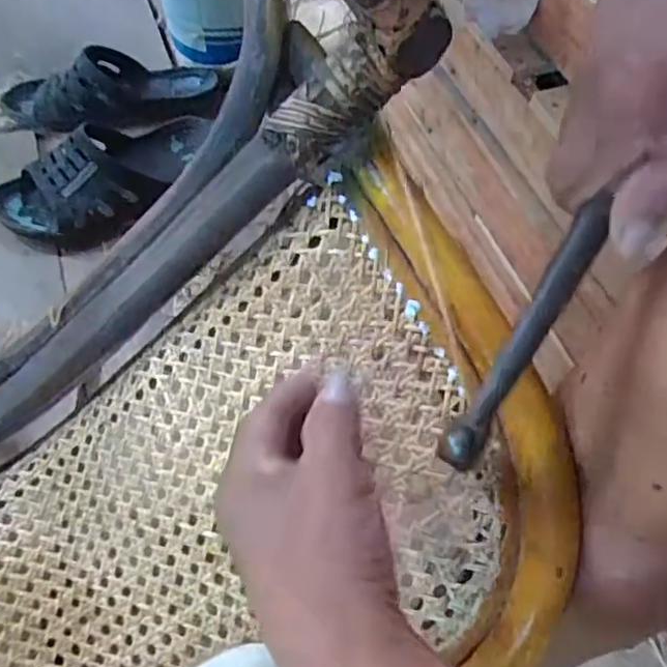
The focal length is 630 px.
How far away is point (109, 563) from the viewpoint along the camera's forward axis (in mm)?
384

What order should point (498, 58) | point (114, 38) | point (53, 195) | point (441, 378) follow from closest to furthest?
point (441, 378) < point (498, 58) < point (53, 195) < point (114, 38)

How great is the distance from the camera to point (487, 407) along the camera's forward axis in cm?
25.6

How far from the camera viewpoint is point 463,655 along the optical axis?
29.4 centimetres

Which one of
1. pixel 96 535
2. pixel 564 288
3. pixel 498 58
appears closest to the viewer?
pixel 564 288

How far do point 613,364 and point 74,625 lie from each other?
1.132 ft

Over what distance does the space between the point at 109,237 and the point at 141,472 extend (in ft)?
1.15

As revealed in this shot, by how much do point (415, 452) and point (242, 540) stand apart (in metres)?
0.11

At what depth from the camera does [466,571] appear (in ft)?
0.96

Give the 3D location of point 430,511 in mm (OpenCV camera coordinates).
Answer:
(47, 86, 303)

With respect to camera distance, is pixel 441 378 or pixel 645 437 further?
pixel 441 378

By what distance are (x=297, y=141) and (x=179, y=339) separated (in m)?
0.14

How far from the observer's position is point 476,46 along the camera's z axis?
1.717 ft

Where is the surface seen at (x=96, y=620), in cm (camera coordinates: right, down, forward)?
(-14.4, 17.5, 38.3)

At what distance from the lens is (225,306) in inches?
14.60

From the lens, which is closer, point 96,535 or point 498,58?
point 96,535

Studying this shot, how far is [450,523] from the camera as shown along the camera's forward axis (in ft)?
0.98

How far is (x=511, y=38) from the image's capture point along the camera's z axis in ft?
1.61

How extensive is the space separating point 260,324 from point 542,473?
169mm

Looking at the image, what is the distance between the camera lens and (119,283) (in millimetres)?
380

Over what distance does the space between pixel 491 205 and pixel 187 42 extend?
442 millimetres

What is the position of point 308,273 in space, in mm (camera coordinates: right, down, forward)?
(-14, -33, 348)

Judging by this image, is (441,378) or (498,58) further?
(498,58)
